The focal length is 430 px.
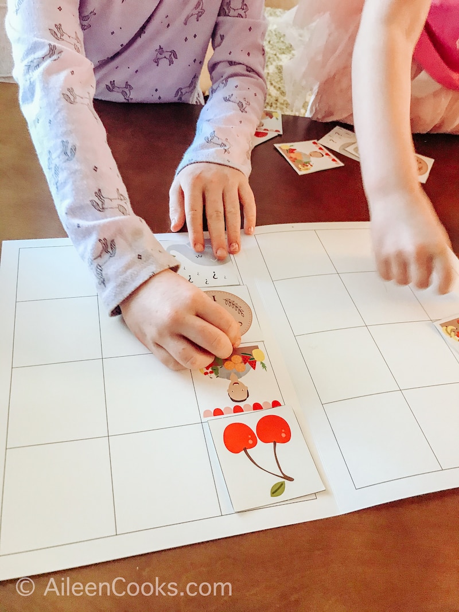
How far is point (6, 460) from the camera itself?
321mm

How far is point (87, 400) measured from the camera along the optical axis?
365 mm

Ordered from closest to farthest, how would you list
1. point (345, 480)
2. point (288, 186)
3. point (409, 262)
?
point (345, 480) → point (409, 262) → point (288, 186)

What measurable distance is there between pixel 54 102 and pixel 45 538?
43 cm

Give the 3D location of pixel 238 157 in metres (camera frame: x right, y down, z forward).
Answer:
(0.01, -0.21, 0.60)

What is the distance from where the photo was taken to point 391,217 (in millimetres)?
441

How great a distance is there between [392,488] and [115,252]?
33 cm

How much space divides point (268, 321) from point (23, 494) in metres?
0.27

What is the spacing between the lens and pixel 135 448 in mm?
339

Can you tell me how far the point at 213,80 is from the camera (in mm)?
747

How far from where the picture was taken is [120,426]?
0.35 meters

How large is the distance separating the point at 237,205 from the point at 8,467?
1.26 ft

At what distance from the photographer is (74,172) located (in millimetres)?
455

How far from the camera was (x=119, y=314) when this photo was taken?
0.43 m

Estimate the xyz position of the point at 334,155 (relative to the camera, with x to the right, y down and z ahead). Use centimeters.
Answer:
(17, -25, 70)

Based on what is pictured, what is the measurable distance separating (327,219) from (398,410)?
29 cm

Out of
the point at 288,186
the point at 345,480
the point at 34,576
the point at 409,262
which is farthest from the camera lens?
the point at 288,186

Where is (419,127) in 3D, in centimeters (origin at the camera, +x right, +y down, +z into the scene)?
(35, -33, 79)

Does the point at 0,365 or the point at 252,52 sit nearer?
the point at 0,365

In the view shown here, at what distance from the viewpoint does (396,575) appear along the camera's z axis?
12.2 inches

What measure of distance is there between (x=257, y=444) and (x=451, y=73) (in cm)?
72

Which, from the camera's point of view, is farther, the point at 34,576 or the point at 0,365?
the point at 0,365

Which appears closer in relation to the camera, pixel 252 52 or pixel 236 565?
pixel 236 565
